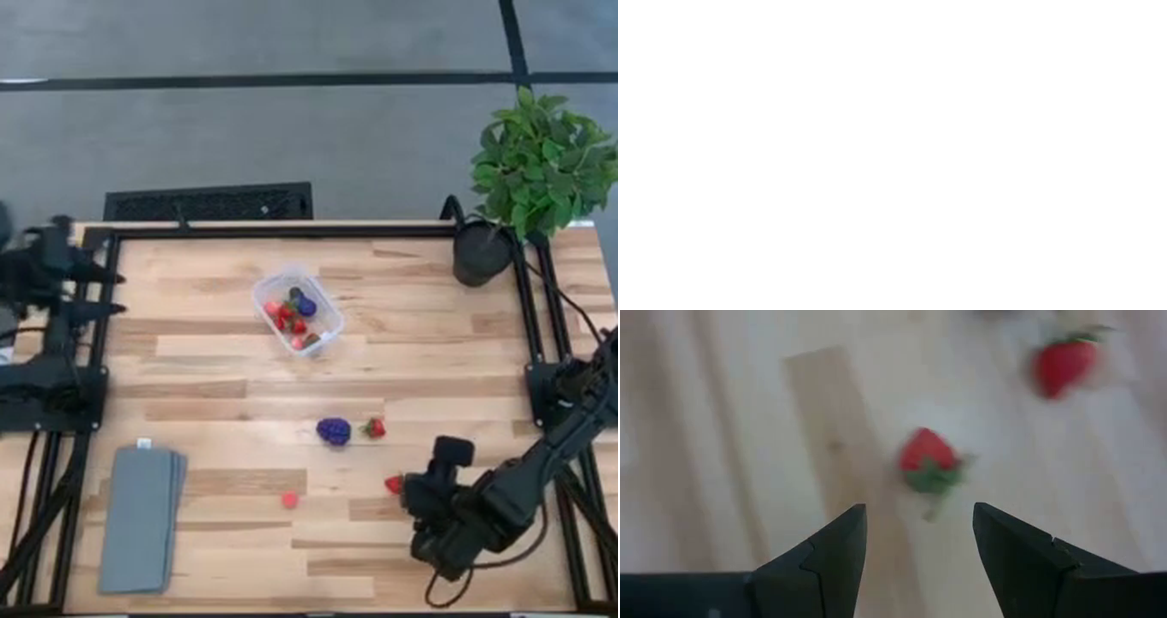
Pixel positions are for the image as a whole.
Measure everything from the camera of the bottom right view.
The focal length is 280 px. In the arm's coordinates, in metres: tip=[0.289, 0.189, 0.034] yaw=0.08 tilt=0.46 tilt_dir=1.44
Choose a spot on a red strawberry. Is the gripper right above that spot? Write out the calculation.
Red strawberry: pixel (927, 459)
Where the gripper would land: (903, 506)
Gap right in the picture: about 0.007 m
Gap up in the picture: about 0.025 m
Picture right, in the arm's axes = (cos(yaw), sin(yaw)) = (cos(0.08), sin(0.08)) = (0.997, 0.080)
Picture up, in the arm's axes = (-sin(yaw), cos(yaw)) = (-0.080, 0.997)
Move = gap right * picture right + gap up * picture up = 0.007 * (0.997, 0.080) + 0.025 * (-0.080, 0.997) = (0.005, 0.025) m
Target = tip + move = (0.289, 0.189) + (0.005, 0.025) = (0.294, 0.214) m
Distance to move = sqrt(0.005^2 + 0.025^2) = 0.025 m
Lined up (within 0.02 m)? 0.025 >= 0.02, so no
